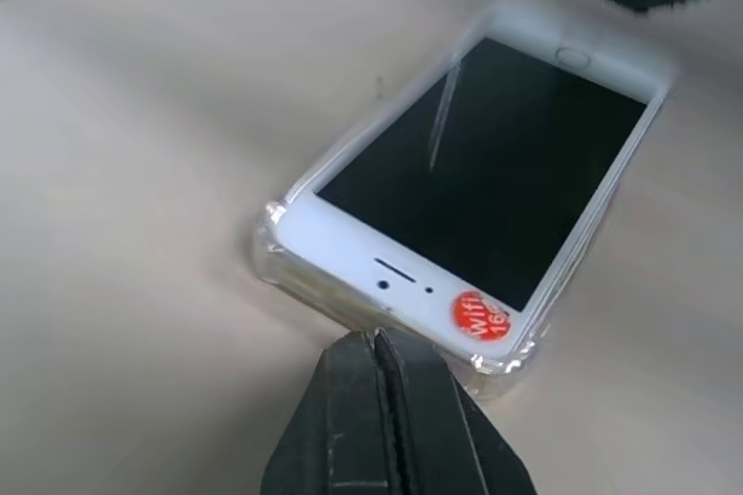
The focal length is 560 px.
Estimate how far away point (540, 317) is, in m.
0.109
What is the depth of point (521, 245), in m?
0.119
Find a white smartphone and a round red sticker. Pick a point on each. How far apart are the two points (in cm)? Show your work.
White smartphone: pixel (404, 229), depth ≈ 11.8 cm
Round red sticker: pixel (481, 319), depth ≈ 10.7 cm
Gap across the image ≈ 2.3 cm
Depth gap = 11.8 − 10.7 = 1.1 cm
Total distance = √(gap across the image² + depth gap²) = √(2.3² + 1.1²) = 2.5 cm
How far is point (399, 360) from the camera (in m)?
0.075
